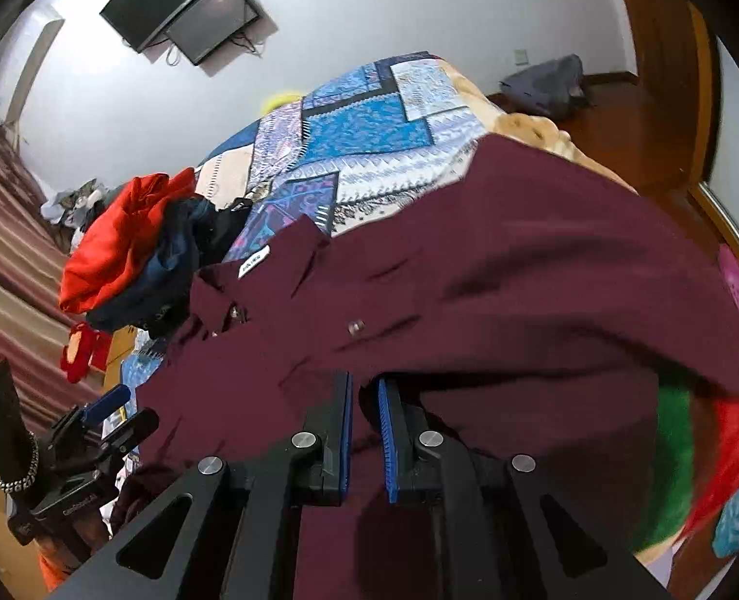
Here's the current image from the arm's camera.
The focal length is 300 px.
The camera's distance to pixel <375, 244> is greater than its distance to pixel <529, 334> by 5.1 inches.
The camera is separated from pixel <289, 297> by 11.8 inches.
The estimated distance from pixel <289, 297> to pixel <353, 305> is 4.7 inches.
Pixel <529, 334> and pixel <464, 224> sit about 3.5 inches from each other.
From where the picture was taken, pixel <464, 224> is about 7.4 inches away.
